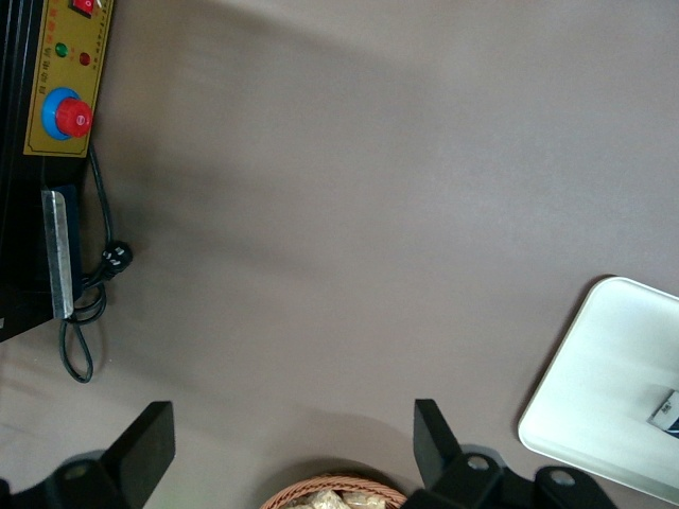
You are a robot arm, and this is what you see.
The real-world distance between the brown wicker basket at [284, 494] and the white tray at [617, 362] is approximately 0.464 meters.
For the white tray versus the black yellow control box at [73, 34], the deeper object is the white tray.
